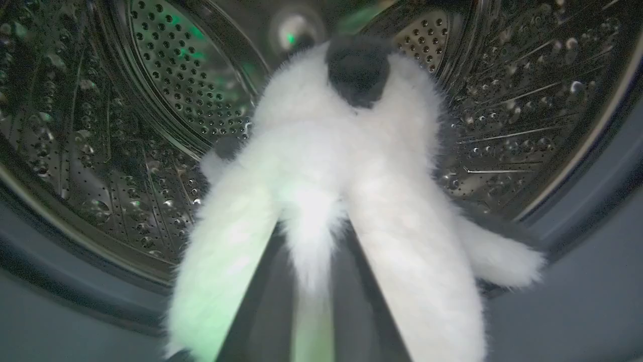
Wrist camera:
Estimate the distance between the camera and pixel (109, 304). I need it in cm.
Approximately 13.2 cm
Need the closer of pixel (166, 244) and pixel (120, 305) to the camera.
Pixel (120, 305)
What depth would a depth sensor at the camera report for pixel (54, 301) (cm)?
Approximately 11.0 cm
Compute the depth of pixel (551, 326) in camera coordinates. I need it in cm.
Approximately 11.7 cm
How far into the scene is pixel (83, 290), counting from the camera (cm)?
Approximately 12.5 cm
What's the distance from my viewpoint to pixel (54, 310) (cm)?
Approximately 10.8 cm
Work out how far pixel (54, 310) is from pixel (109, 304). I need it in cm.
Approximately 2.7 cm
